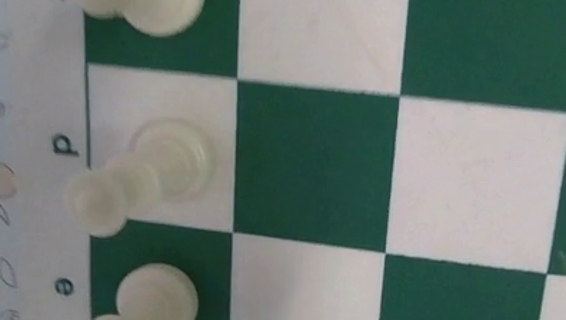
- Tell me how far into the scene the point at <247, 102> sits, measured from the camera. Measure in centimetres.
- 14.4 centimeters
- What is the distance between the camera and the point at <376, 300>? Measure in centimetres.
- 14.7 centimeters
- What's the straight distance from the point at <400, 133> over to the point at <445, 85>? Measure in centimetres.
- 1.5 centimeters
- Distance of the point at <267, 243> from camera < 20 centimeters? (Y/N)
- Y
